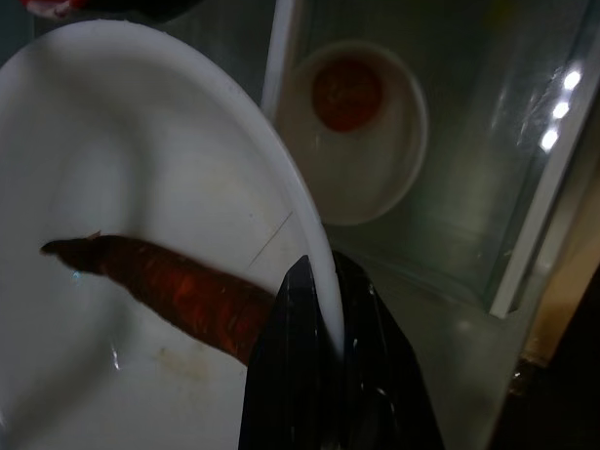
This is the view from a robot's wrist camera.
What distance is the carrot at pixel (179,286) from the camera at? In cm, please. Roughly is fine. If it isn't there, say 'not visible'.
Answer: 14 cm
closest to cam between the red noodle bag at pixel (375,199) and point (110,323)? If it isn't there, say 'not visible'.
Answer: not visible
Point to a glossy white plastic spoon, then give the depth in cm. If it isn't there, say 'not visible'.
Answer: not visible
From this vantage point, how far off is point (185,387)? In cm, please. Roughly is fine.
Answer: 15 cm
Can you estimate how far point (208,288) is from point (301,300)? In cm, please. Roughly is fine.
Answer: 6 cm
